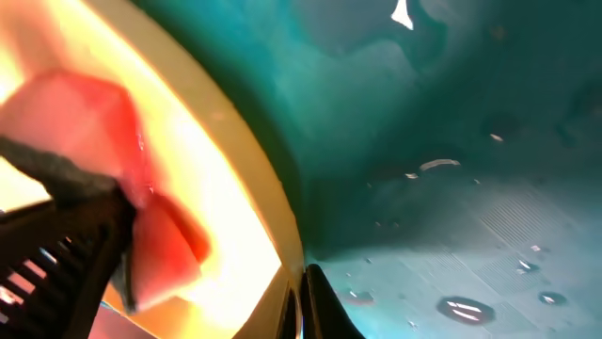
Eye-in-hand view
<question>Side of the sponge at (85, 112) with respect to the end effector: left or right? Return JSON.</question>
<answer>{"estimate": "left"}</answer>
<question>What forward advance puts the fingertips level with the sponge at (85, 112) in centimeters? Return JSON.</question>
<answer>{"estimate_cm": 2.1}</answer>
